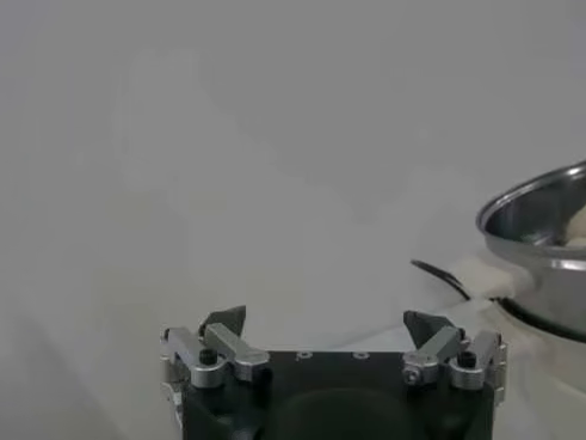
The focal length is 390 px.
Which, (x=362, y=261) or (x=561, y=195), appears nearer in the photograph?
(x=561, y=195)

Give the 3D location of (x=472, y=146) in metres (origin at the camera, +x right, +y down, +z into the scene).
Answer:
(0.300, -0.123, 0.646)

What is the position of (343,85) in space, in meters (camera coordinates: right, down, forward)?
(0.079, -0.210, 0.612)

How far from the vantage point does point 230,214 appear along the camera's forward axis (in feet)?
2.073

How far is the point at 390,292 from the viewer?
0.678 m

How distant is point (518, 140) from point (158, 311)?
0.668 metres

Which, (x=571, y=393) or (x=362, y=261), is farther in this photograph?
(x=362, y=261)

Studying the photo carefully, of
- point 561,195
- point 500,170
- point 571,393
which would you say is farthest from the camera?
point 500,170

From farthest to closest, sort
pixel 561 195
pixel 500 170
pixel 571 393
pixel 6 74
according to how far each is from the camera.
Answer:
pixel 500 170 → pixel 6 74 → pixel 561 195 → pixel 571 393

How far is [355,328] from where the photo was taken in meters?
0.684

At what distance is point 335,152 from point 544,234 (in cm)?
31.8

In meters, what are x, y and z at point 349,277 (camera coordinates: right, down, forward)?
(0.096, 0.098, 0.667)

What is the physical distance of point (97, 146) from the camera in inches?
23.67

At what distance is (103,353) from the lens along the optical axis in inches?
25.84

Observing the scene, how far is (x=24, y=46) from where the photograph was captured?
0.574 metres

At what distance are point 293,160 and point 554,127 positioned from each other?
17.80 inches

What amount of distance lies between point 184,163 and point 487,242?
0.447m

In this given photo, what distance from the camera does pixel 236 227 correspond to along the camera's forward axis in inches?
25.05

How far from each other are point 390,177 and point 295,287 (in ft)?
0.793

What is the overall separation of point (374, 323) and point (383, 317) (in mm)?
20

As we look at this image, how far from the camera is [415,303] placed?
2.251ft

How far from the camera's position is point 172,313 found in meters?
0.653
